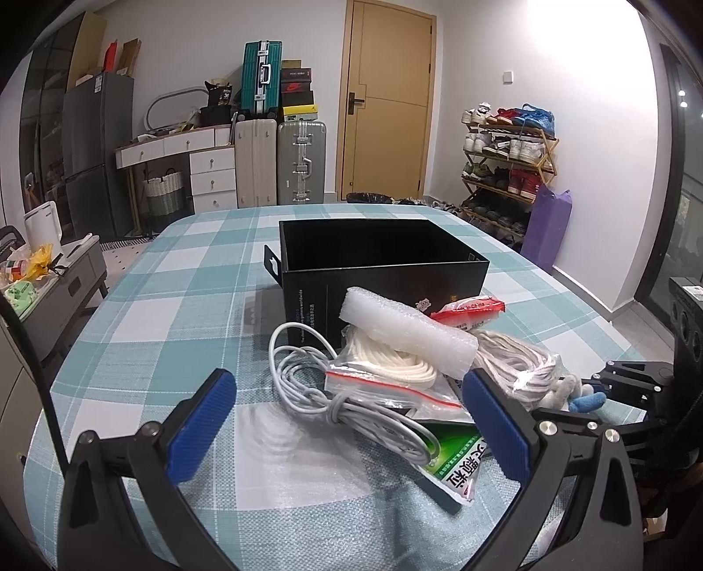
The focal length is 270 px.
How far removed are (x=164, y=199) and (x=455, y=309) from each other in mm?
2081

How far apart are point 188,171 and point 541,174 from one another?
237.2cm

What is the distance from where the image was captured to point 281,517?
100 mm

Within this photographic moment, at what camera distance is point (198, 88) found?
142.4 centimetres

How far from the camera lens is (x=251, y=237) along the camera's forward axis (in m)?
0.420

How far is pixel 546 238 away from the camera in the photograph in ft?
3.748

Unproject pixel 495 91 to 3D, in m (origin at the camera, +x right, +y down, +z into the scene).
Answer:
(1.089, -1.506, 1.384)

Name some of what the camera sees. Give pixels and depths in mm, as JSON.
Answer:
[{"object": "checked tablecloth", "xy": [185, 281], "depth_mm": 290}]

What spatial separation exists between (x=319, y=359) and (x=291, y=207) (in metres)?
0.478

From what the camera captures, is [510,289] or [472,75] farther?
[472,75]

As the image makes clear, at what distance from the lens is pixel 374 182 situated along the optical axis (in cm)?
243.9

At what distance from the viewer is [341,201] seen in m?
2.438

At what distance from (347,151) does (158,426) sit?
2512mm

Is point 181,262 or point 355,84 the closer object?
point 181,262

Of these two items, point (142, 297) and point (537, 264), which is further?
point (537, 264)

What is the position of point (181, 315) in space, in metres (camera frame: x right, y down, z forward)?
(-0.171, 0.024, 0.235)

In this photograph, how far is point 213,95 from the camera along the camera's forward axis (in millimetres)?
1323

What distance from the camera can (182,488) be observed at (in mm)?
101
